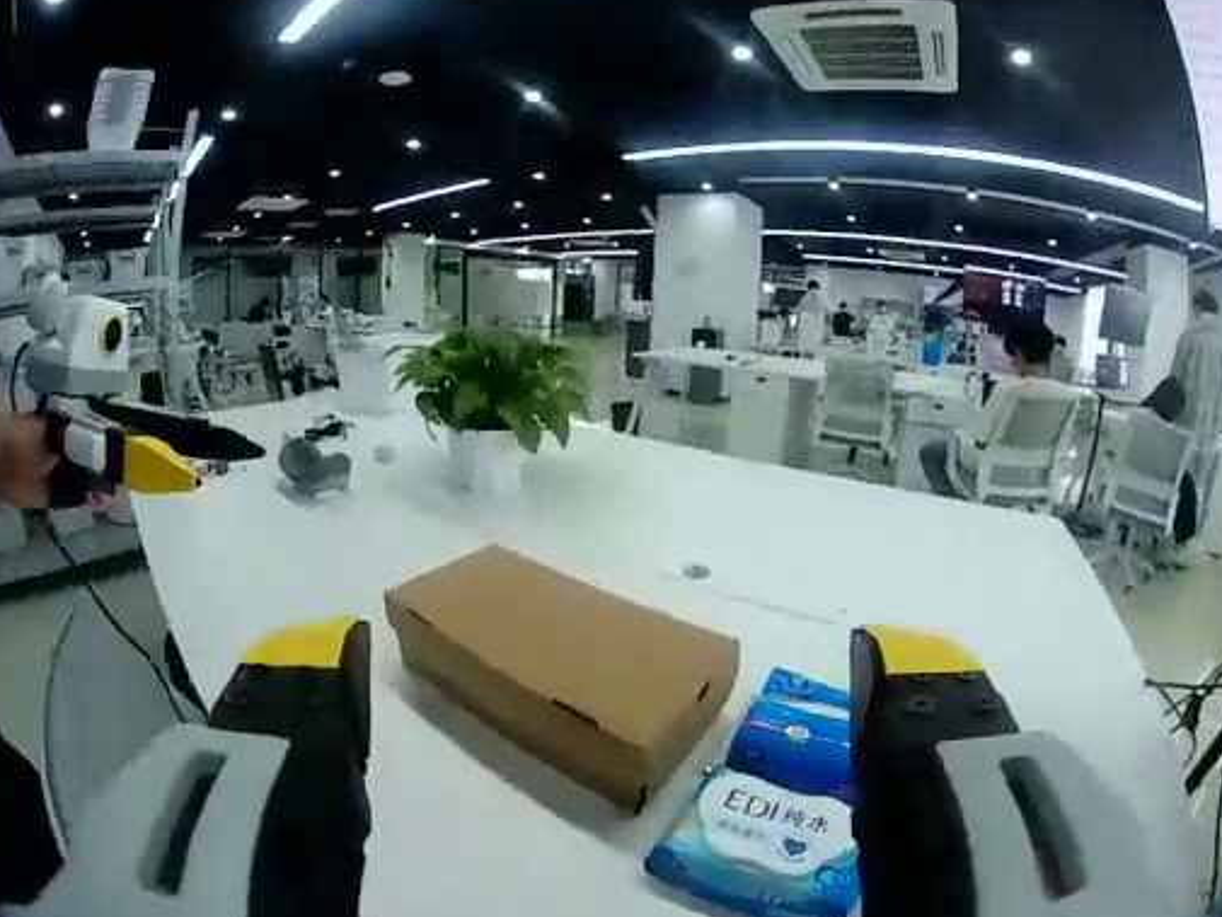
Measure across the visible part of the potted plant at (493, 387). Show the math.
Actual span ≈ 26.1 cm
Endpoints: (460, 328), (531, 452)
Span in pixels = √((531 − 460)² + (452 − 328)²) = 143 px
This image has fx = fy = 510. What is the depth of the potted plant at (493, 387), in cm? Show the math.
Depth = focal length × actual span / span in pixels = 510 × 26.1 / 143 = 93.1 cm
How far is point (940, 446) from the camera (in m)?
2.35
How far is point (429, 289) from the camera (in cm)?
656.7
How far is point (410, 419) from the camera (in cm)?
147.3
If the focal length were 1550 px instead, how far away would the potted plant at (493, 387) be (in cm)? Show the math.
Depth = focal length × actual span / span in pixels = 1550 × 26.1 / 143 = 282.9 cm
